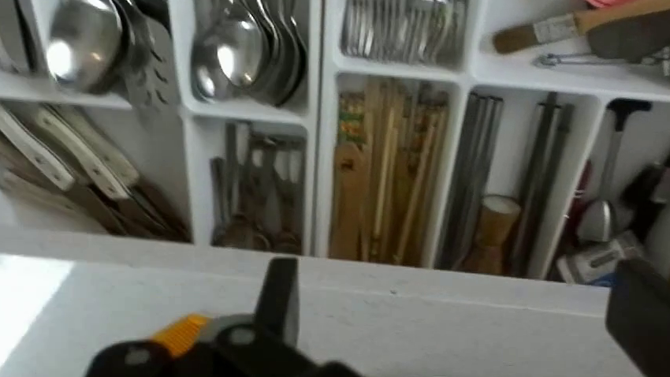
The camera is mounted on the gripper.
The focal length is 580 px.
**Question:** does the surface at (219,266) exceed 69 centimetres in distance from the camera
Answer yes or no.
**Answer:** No.

**Question:** If I'm looking through this camera, how far away is the surface at (70,210), in centimeters? Round it.
**Answer:** About 65 centimetres.

**Question:** Tell me how far into the scene the surface at (169,4) sits, measured from the camera. (Unit: centimeters) Round it.
**Answer:** About 50 centimetres.

**Question:** Give me the range from the camera to the surface at (575,315). (Unit: centimeters) Round it.
**Answer:** About 47 centimetres.

**Question:** quick q: the surface at (340,221) under 32 centimetres from the cam? Answer yes or no.
**Answer:** No.

